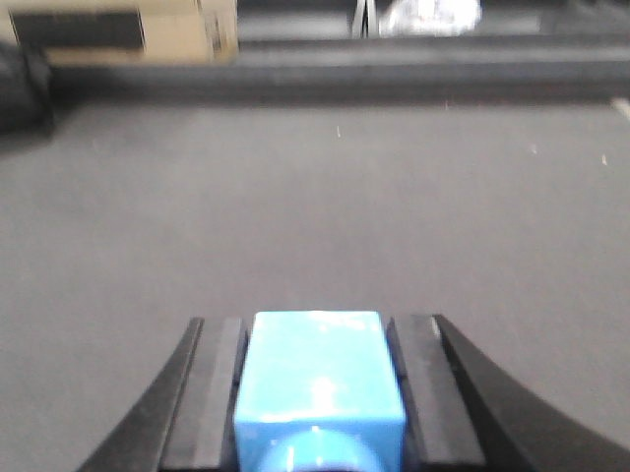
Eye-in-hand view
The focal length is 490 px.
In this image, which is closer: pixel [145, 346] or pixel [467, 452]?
Pixel [467, 452]
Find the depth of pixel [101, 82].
0.901m
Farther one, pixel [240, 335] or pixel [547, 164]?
Pixel [547, 164]
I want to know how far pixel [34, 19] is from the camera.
0.863m
